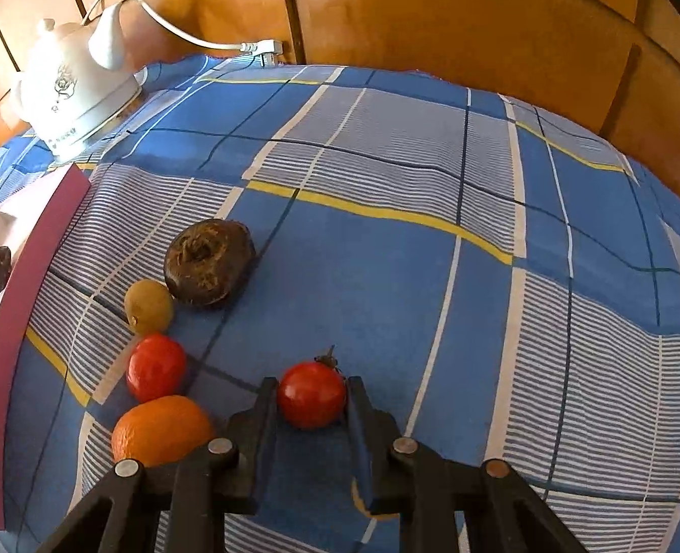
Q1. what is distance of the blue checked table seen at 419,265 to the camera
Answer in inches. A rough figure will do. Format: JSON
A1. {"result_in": 6}

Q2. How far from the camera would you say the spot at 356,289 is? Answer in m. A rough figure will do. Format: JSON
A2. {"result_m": 0.14}

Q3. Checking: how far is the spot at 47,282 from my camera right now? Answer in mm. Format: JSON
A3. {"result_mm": 150}

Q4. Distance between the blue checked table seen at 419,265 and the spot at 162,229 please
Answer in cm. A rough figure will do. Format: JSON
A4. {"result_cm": 15}

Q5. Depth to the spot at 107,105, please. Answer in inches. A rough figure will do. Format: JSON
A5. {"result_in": 10}

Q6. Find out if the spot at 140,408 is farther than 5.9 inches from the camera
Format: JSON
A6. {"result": false}

